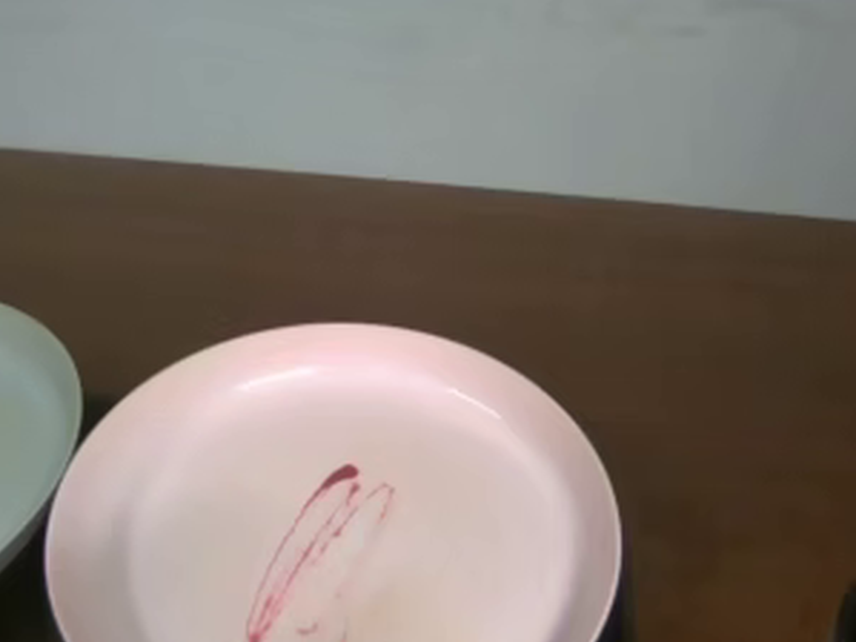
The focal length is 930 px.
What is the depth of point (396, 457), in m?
0.357
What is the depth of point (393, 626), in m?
0.296
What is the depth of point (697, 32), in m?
0.572
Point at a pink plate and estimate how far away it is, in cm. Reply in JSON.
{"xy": [330, 545], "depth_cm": 32.4}
